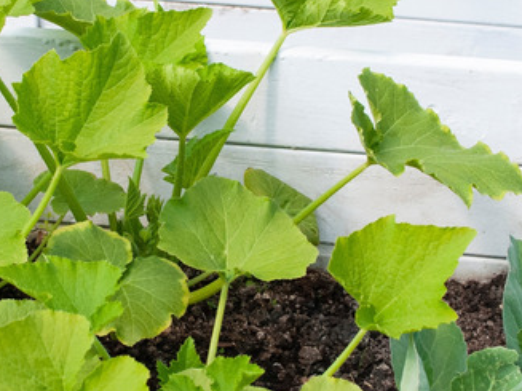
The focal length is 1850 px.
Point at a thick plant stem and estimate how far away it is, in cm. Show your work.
Position in the image: (241, 104)
Edge pixels: (193, 182), (286, 29)
Size in pixels = sqrt((286 - 193)**2 + (182 - 29)**2) = 179 px
Real size ~ 19.4 cm
Distance = focal length * real size / size in pixels = 1850 * 19.4 / 179 = 200.5 cm
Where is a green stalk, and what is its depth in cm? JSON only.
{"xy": [40, 149], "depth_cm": 192.1}
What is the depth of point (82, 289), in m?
1.729
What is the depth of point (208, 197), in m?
1.852
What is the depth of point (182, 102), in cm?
188.7
